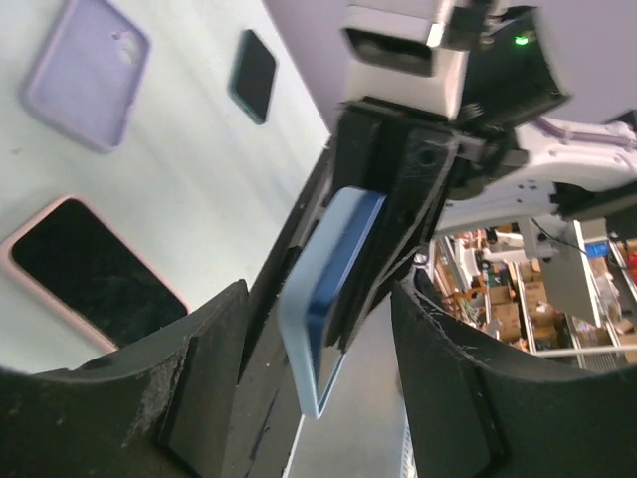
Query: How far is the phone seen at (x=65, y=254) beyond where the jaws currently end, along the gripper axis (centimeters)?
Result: ~9.2 cm
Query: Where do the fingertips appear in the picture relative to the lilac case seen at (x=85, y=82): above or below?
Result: below
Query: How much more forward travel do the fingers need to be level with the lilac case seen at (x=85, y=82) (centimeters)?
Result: ~23.8 cm
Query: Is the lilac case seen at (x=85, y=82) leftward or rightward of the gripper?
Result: left
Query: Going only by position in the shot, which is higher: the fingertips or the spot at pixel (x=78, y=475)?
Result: the fingertips
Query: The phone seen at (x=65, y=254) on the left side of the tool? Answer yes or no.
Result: yes
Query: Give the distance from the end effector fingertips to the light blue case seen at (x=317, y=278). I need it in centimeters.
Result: ~0.4 cm
